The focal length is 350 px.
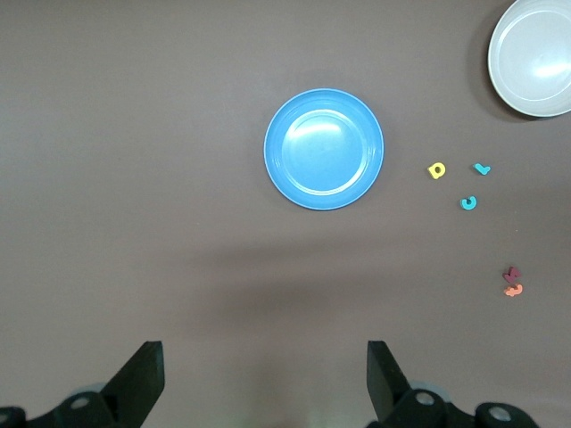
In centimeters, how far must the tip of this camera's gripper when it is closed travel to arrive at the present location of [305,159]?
45.3

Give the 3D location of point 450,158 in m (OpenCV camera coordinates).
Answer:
(0.280, -0.103, 0.596)

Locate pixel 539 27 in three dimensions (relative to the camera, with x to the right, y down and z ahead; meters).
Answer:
(0.406, -0.309, 0.557)

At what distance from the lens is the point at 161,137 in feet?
1.907

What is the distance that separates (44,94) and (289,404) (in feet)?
2.307

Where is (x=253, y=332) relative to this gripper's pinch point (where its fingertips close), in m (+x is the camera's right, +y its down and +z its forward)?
(-0.053, 0.149, 0.474)

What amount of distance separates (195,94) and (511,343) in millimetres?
731

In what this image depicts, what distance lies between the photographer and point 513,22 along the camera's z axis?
553 mm

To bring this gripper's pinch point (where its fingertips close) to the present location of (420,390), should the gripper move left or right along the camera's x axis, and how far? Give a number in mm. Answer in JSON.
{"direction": "right", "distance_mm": 53}

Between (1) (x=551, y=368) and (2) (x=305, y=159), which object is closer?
(2) (x=305, y=159)

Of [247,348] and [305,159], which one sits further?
[247,348]

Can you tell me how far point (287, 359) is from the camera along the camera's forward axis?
0.648 m

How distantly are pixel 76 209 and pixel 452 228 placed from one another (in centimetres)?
66.4

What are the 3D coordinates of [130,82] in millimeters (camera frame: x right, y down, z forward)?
(-260, -224, 567)

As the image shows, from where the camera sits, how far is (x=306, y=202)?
588 mm

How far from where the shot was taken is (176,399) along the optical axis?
2.165 ft

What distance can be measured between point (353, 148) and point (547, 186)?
0.352 m

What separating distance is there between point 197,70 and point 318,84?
199 mm

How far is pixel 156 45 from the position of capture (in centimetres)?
55.8

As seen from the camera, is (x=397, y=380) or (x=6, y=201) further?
(x=6, y=201)

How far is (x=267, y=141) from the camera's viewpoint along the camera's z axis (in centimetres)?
56.7

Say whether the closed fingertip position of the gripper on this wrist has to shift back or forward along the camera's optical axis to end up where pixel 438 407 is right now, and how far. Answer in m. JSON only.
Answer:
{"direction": "back", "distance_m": 0.064}

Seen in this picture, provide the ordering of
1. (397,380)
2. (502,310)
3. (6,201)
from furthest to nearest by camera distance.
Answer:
(502,310), (6,201), (397,380)

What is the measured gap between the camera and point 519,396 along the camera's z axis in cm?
66.6

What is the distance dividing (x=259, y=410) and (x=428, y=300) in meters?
0.386

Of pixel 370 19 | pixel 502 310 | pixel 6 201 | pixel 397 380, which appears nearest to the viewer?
pixel 397 380

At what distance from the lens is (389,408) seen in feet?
0.384
